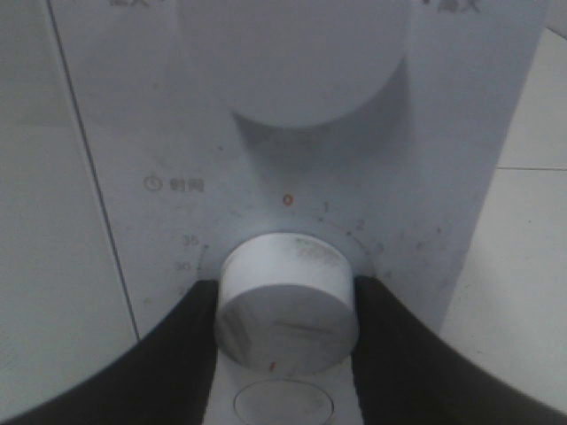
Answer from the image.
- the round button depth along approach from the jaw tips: 1.8 cm
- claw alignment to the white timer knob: right 0.1 cm / up 1.3 cm
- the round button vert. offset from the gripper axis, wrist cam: down 5.1 cm
